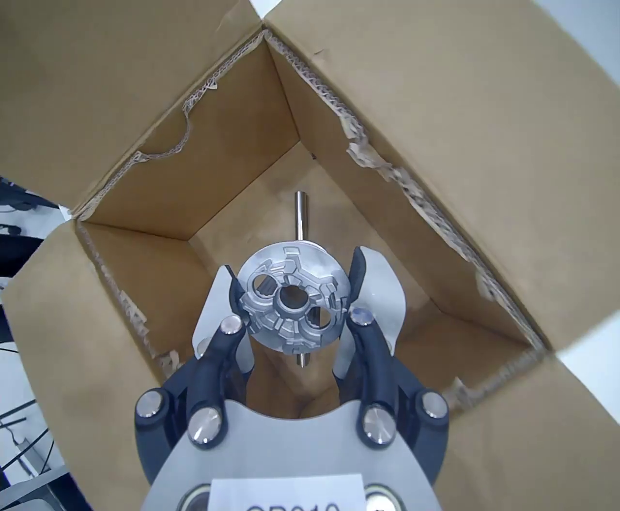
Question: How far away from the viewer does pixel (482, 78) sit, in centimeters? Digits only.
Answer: 12.7

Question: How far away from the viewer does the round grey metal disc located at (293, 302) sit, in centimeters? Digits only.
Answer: 11.8

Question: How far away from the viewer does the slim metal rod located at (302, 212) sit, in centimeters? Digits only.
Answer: 30.7

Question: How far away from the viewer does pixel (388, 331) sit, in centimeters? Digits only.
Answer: 8.7

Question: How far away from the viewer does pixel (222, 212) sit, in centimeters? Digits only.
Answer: 33.8

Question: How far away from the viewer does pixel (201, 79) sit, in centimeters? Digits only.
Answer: 18.1

